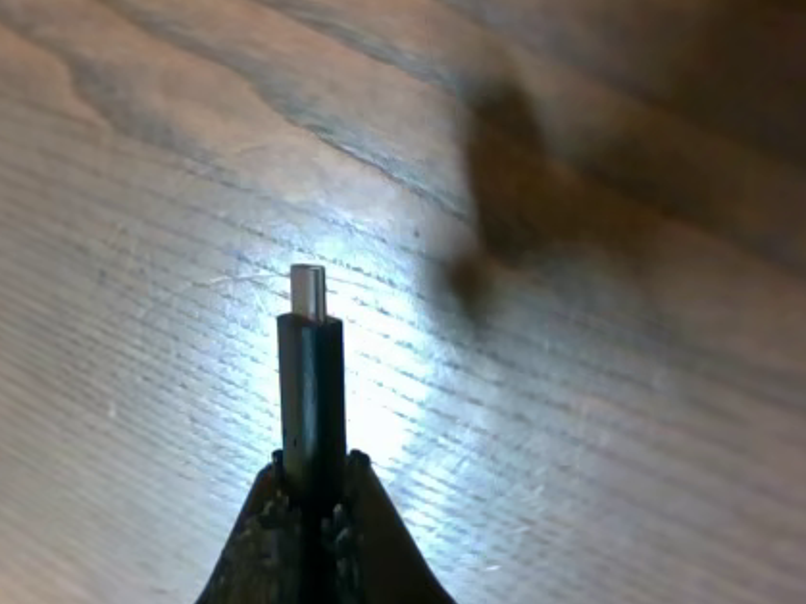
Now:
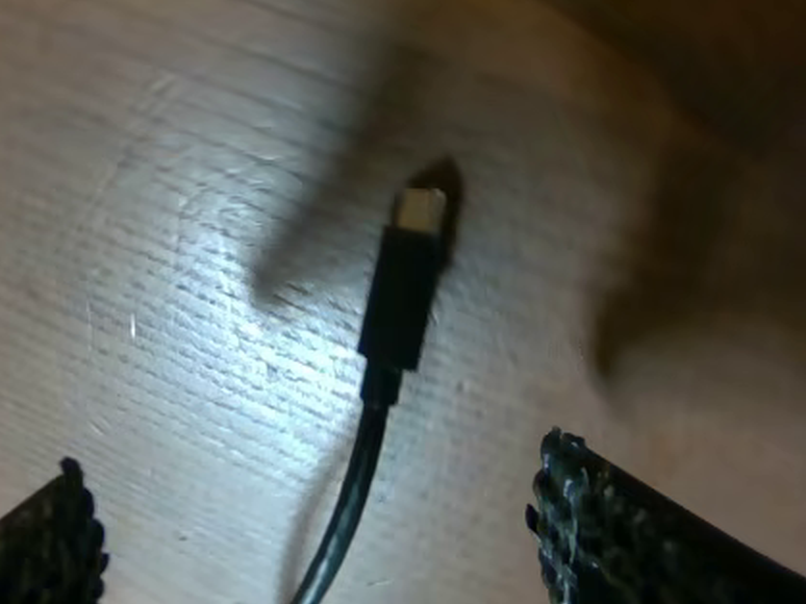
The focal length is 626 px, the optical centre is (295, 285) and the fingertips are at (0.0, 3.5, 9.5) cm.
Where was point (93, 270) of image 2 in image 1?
[82, 362]
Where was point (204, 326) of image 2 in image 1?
[163, 410]
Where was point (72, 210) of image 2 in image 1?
[64, 315]
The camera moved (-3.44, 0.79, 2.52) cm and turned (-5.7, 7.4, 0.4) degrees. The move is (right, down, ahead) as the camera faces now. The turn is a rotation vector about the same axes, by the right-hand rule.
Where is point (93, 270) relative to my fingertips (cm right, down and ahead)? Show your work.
In image 1: (82, 362)
Lens distortion: small
Without the rotation = (82, 362) rotated by (5.7, -7.4, -0.4) degrees = (-11, 304)
Parallax in x = -11 - 93 = -104 px
Pixels from centre = -11 - 295 = -306 px
Depth = (focal length × move right - pixels from centre × move ahead) / parallax = (626 × (-3.44) - (-306) × 2.52) / (-104) = (-2153.44 - (-771.12)) / (-104) = -1382.32 / (-104) = 13.3 cm
Right of the camera = (x - centre x) × depth / focal length = (93 - 295) × 13.3 / 626 = -4.3 cm
Down from the camera = (y - centre y) × depth / focal length = (270 - 285) × 13.3 / 626 = -0.3 cm
Offset = (right, down, depth) - fingertips = (-4.3, -0.3, 13.3) - (0.0, 3.5, 9.5) = (-4.3, -3.8, 3.8) cm
Between the fingers? no
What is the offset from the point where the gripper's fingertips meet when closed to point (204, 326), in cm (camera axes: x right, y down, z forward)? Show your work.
In image 1: (163, 410)
Lens distortion: small
Without the rotation = (163, 410) rotated by (5.7, -7.4, -0.4) degrees = (79, 351)
Parallax in x = 79 - 204 = -125 px
Pixels from centre = 79 - 295 = -216 px
Depth = (focal length × move right - pixels from centre × move ahead) / parallax = (626 × (-3.44) - (-216) × 2.52) / (-125) = (-2153.44 - (-544.32)) / (-125) = -1609.12 / (-125) = 12.9 cm
Right of the camera = (x - centre x) × depth / focal length = (204 - 295) × 12.9 / 626 = -1.9 cm
Down from the camera = (y - centre y) × depth / focal length = (326 - 285) × 12.9 / 626 = 0.8 cm
Offset = (right, down, depth) - fingertips = (-1.9, 0.8, 12.9) - (0.0, 3.5, 9.5) = (-1.9, -2.7, 3.4) cm
Between the fingers? no
